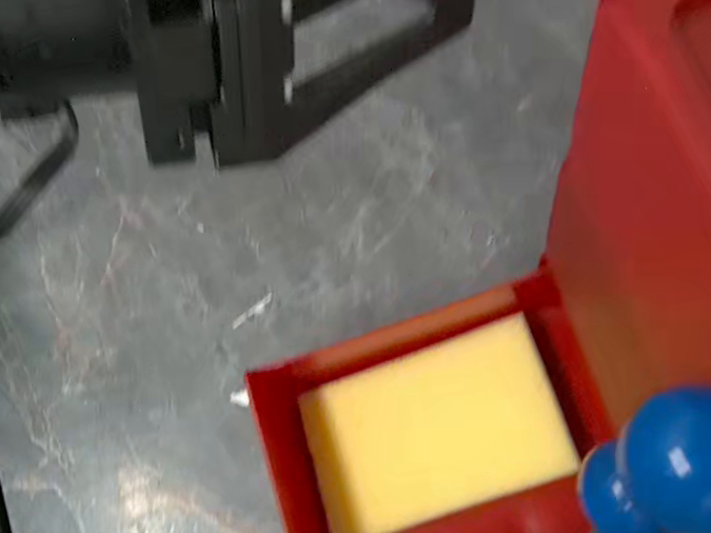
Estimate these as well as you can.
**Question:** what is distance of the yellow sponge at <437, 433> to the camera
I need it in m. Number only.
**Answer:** 0.331

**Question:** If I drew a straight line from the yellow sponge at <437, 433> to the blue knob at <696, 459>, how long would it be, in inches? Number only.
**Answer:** 7.5

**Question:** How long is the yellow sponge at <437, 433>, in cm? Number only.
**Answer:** 11.6

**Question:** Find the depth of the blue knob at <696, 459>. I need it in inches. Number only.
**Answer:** 5.7

